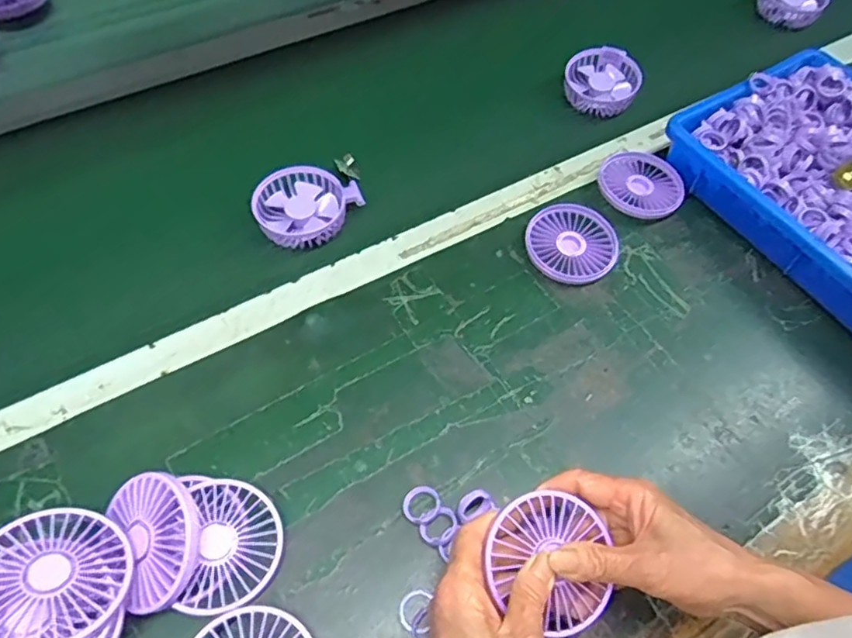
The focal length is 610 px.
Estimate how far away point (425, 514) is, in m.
0.452
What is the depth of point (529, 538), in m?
0.390
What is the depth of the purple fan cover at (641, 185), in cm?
63.6
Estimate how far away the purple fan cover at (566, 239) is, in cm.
59.0
